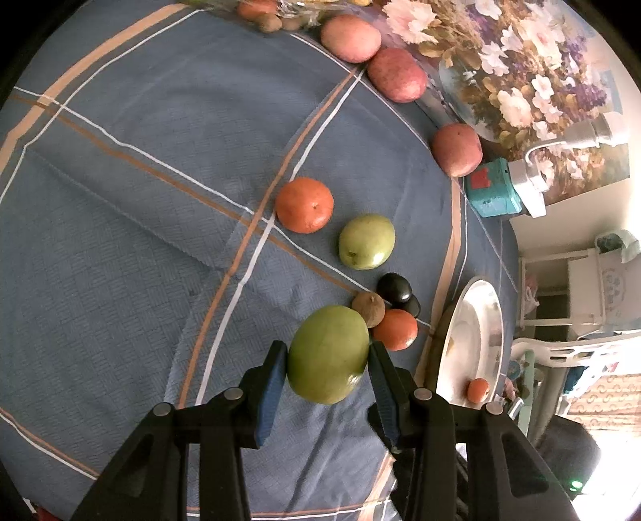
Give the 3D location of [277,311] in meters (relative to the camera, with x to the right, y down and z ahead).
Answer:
(-0.030, 0.019, 0.153)

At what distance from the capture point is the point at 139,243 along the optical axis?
107 mm

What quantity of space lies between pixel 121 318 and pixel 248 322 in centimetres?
7.8

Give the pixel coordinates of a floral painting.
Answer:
(521, 80)

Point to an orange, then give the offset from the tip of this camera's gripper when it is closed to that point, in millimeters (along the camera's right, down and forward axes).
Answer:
(304, 205), offset (-12, -79, 10)

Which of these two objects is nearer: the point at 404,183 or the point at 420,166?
the point at 404,183

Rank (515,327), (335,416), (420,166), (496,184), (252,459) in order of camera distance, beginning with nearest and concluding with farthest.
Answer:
(252,459) → (335,416) → (420,166) → (496,184) → (515,327)

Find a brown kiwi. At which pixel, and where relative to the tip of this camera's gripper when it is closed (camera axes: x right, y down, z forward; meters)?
(369,308), offset (0.032, -0.015, 0.043)

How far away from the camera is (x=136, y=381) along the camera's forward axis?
0.10 m

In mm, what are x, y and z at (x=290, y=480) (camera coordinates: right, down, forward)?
(-26, 157, 145)

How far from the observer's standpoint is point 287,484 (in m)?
0.14

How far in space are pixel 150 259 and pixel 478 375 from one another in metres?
0.44

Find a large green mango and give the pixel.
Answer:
[329, 354]

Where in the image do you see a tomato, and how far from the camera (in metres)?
(396, 329), 0.178 metres

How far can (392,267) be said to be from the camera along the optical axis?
0.706 ft

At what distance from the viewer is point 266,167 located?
0.15 m

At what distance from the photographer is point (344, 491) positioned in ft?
0.56

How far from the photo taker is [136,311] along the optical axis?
0.344 ft

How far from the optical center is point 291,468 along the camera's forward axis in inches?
5.79

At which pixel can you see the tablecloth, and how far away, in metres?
[140, 200], 0.107 metres

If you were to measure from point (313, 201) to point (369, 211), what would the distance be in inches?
3.01

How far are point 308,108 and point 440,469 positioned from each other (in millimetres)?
238

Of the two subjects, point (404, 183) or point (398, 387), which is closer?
point (398, 387)
